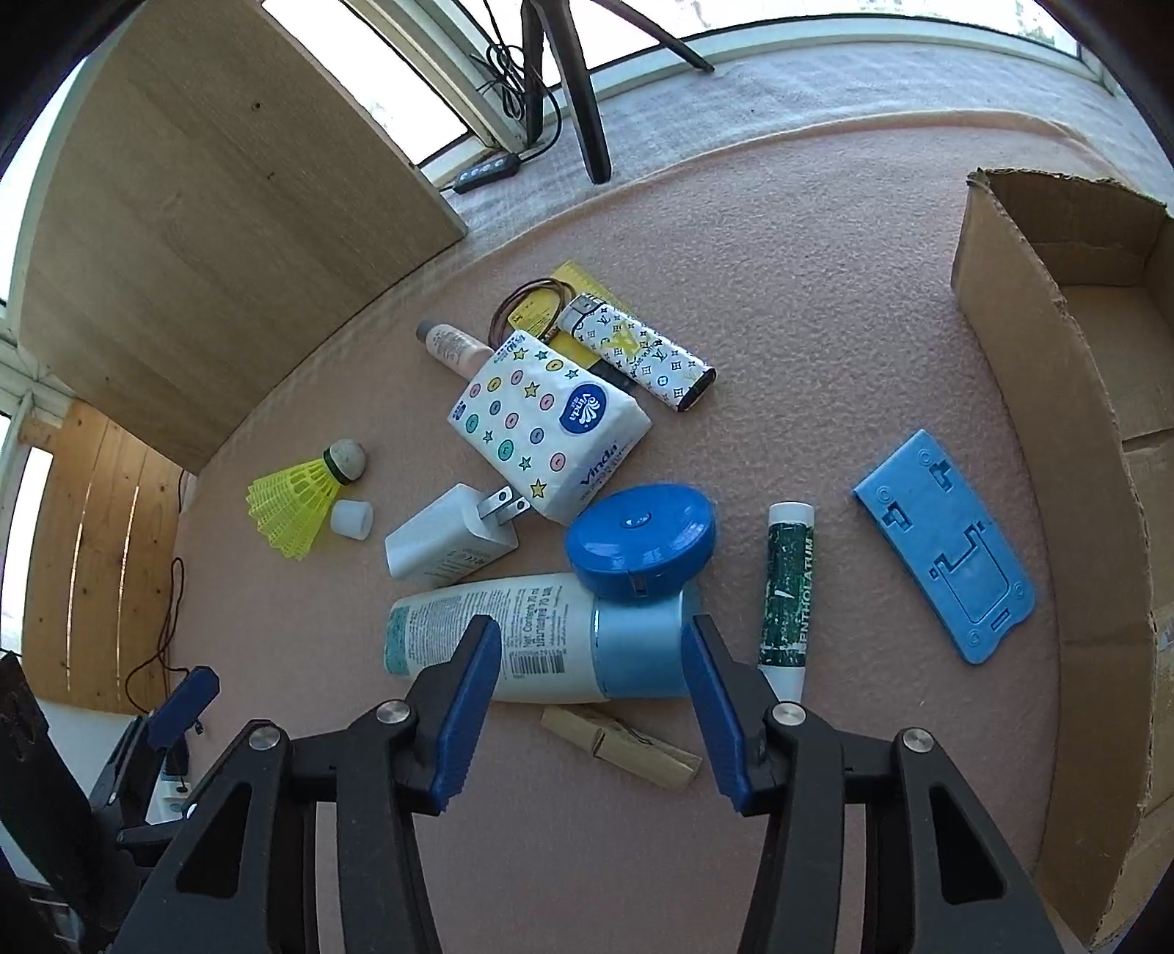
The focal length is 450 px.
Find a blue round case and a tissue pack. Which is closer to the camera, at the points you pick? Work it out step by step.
Blue round case: pixel (640, 541), depth ≈ 12.9 cm
Tissue pack: pixel (547, 434), depth ≈ 15.6 cm
Compare the depths: 12.9 < 15.6
Answer: blue round case
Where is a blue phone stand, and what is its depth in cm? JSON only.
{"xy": [947, 544], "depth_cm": 10.6}
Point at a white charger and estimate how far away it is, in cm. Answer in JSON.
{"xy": [452, 541], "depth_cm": 16.2}
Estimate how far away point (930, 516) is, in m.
0.110
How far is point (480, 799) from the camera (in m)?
0.168
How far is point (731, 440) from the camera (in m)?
0.152
